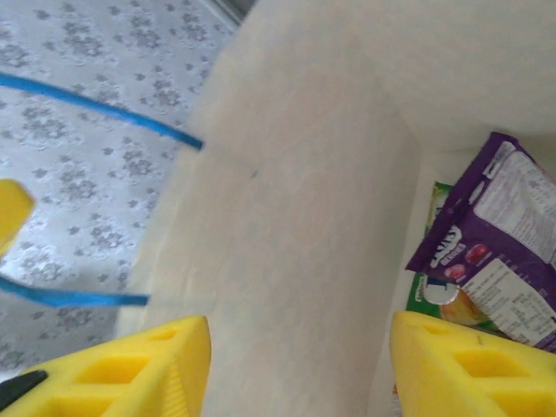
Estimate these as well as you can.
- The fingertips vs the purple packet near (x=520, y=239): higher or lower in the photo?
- lower
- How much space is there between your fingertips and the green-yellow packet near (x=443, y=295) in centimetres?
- about 26.1 centimetres
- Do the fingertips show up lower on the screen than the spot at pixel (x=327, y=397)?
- no
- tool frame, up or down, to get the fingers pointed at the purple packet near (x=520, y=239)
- down
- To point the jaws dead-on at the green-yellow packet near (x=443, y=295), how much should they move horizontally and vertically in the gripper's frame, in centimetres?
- right 12.7 centimetres, then down 14.3 centimetres
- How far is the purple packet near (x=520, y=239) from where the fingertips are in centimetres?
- about 22.2 centimetres
